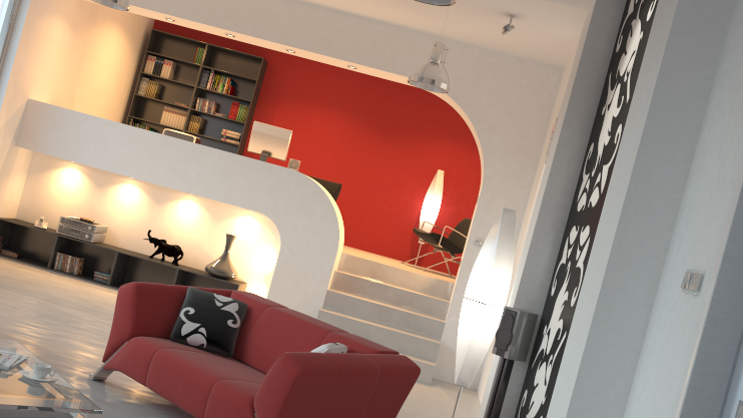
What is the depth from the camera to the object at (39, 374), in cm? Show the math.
Edge pixels: (21, 369), (59, 377)
Physical size across the view ≈ 18.2 cm
Size in pixels = √((59 - 21)² + (377 - 369)²) = 39 px
Focal length ≈ 890 px
Depth = focal length · physical size / size in pixels = 890 · 18.2 / 39 = 415.3 cm
